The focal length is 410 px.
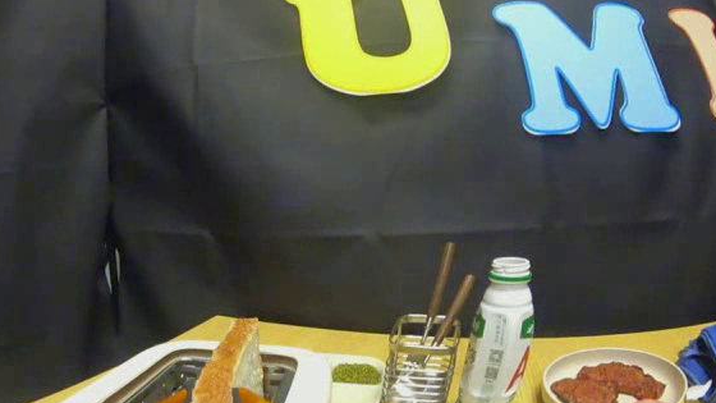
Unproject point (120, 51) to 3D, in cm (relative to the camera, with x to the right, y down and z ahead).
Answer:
(-47.0, -37.9, 71.2)

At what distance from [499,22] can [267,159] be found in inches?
21.18

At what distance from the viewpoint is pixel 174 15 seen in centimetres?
71.5

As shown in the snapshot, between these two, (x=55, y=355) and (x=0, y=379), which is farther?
(x=55, y=355)

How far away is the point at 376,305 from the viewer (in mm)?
692

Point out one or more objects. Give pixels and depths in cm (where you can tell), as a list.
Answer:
- white bottle (495, 347): 33.6 cm
- wire mesh holder (418, 366)
- pale bowl (614, 392)
- little white dish (354, 394): 42.5 cm

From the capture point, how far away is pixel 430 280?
68.1cm

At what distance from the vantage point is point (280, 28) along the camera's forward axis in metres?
0.714

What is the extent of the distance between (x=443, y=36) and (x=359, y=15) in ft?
0.522

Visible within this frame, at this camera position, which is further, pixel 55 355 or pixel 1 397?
pixel 55 355

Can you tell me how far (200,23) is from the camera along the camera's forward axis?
28.39 inches

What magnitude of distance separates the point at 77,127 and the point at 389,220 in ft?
2.025

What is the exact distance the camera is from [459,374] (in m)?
0.504

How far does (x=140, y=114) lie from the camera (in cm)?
72.3

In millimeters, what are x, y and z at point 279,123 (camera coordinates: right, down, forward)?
(-133, -158, 707)

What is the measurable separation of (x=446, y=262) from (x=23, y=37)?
82.0 cm

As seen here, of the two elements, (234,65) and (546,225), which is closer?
(546,225)

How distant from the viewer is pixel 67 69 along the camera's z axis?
2.024 feet
